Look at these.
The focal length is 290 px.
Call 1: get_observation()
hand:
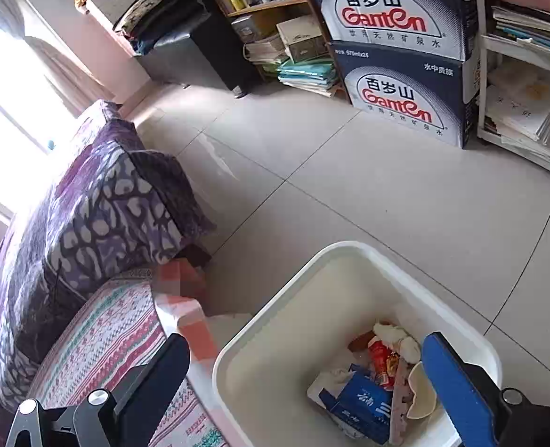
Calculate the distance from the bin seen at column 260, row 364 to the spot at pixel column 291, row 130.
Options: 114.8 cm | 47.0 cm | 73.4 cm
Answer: 73.4 cm
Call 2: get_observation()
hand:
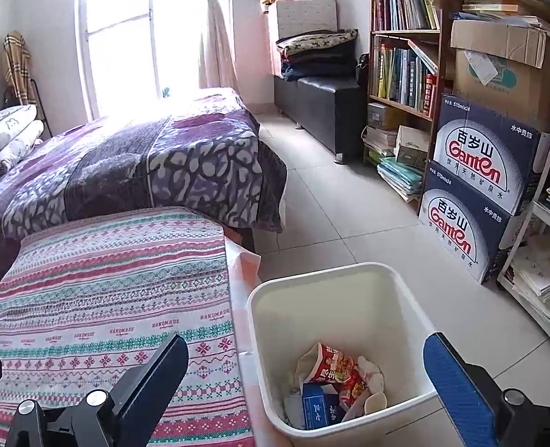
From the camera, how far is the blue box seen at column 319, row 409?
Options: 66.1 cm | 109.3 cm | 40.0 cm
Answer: 40.0 cm
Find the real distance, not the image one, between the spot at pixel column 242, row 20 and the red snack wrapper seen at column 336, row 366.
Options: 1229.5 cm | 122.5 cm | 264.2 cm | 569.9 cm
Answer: 264.2 cm
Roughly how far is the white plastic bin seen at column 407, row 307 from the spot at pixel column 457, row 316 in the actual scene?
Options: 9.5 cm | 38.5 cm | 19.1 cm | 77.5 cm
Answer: 38.5 cm
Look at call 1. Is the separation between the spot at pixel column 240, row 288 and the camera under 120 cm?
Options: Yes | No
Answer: Yes
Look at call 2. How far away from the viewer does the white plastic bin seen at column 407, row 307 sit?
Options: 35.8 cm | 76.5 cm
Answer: 35.8 cm
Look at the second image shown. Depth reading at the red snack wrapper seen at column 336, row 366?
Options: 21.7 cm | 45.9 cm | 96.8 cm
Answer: 45.9 cm
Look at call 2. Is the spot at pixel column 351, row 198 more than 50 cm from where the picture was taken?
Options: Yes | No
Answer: Yes
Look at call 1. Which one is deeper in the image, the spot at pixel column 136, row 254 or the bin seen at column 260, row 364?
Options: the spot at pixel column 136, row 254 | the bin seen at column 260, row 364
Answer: the spot at pixel column 136, row 254
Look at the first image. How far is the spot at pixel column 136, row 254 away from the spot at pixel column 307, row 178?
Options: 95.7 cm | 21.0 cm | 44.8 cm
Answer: 44.8 cm
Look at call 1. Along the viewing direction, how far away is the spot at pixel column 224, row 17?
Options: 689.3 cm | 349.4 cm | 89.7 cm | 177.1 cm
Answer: 89.7 cm
